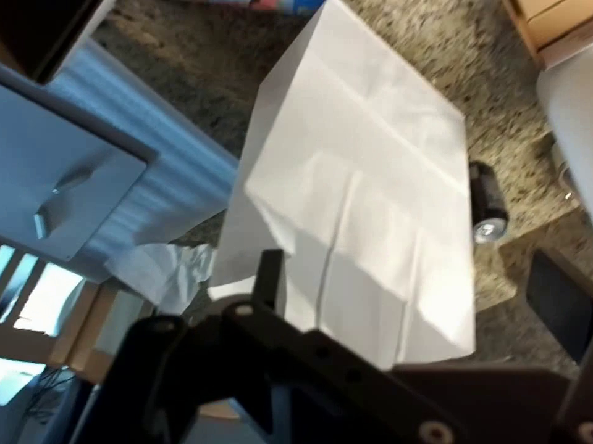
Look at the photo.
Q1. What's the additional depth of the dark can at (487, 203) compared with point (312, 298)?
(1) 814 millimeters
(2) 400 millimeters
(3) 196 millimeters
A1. 2

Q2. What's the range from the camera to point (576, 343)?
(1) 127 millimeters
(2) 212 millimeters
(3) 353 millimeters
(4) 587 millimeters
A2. 1

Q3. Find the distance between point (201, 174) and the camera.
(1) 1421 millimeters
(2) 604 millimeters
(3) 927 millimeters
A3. 2

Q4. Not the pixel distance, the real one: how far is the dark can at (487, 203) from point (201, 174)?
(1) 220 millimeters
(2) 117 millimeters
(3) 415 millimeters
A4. 3

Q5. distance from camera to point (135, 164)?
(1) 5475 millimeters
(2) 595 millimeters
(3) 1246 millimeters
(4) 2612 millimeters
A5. 2

